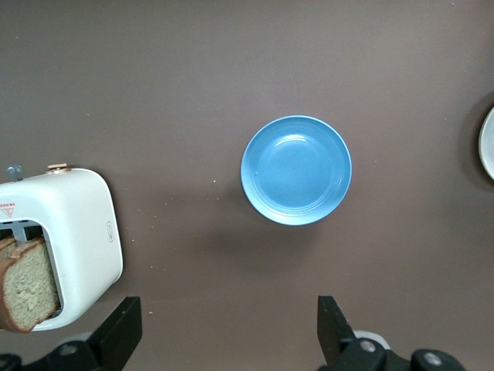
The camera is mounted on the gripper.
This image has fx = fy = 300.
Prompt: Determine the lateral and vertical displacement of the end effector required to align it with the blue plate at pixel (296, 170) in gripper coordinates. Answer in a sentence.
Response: Move the gripper 0.095 m to the right and 0.061 m up.

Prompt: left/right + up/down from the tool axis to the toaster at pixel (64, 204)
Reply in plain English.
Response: 0.255 m to the left and 0.017 m up to line up with the toaster at pixel (64, 204).

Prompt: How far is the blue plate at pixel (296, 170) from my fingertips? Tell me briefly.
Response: Estimated at 0.413 m.

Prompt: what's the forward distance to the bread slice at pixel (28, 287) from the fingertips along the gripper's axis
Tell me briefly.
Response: About 0.218 m, forward only.

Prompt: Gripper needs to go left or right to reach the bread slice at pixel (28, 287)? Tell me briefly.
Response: Going by the photo, left.

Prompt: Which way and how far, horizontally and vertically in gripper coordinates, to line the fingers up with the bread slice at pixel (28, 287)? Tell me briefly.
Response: Go 0.281 m to the left and 0.087 m down.

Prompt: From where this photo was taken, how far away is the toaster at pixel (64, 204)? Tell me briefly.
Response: The camera is 0.424 m from the toaster at pixel (64, 204).

